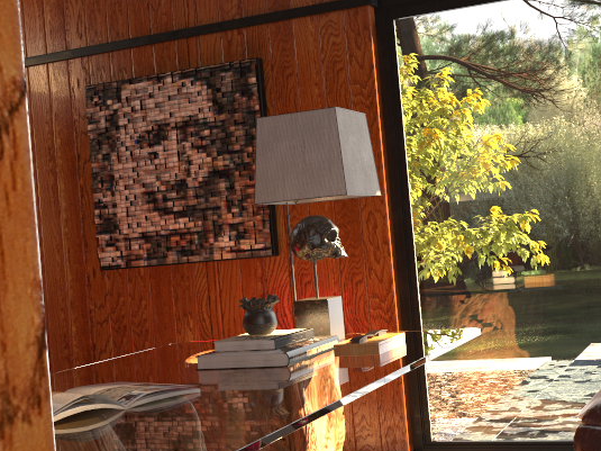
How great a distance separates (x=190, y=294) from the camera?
4571 millimetres

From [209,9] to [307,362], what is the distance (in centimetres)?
228

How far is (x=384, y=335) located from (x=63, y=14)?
2.72 m

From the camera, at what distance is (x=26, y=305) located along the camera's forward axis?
0.43m

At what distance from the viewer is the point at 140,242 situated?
459cm

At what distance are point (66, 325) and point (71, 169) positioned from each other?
2.47 ft

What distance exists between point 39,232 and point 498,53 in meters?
2.37

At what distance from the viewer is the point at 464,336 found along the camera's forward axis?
299 cm

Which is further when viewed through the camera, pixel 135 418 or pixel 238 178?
pixel 238 178

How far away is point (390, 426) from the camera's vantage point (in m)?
4.20

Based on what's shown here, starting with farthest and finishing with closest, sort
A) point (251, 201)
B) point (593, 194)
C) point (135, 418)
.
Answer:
point (251, 201) > point (593, 194) > point (135, 418)

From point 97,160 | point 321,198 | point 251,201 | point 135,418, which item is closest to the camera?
point 135,418

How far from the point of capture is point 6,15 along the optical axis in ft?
1.41

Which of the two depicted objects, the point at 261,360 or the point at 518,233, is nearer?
the point at 261,360

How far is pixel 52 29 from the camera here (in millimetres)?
4851

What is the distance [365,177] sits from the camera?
3.20 metres

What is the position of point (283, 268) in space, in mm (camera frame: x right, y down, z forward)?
(-73, 187, 4378)

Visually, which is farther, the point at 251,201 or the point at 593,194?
the point at 251,201

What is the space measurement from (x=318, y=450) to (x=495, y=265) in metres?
1.47

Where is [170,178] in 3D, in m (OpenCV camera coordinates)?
(-0.59, -0.21, 4.52)

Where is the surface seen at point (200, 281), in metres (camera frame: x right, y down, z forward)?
(-0.45, 0.25, 4.55)

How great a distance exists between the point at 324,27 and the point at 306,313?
5.16 feet

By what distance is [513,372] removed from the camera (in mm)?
4059
